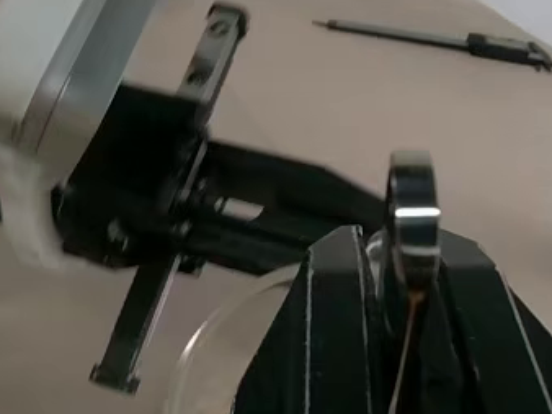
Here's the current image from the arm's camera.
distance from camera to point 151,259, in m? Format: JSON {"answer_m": 0.202}
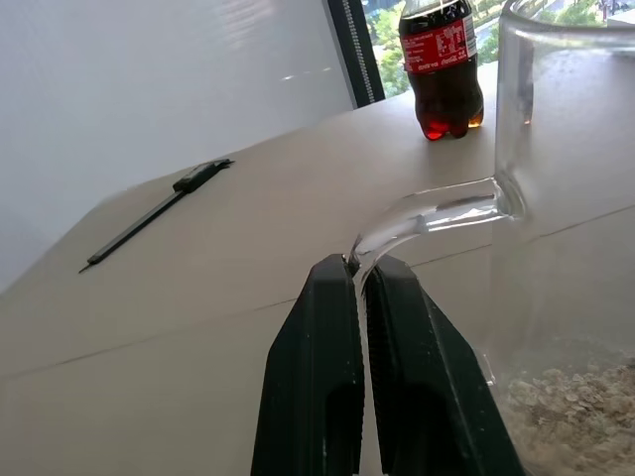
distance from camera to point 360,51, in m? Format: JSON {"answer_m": 0.942}
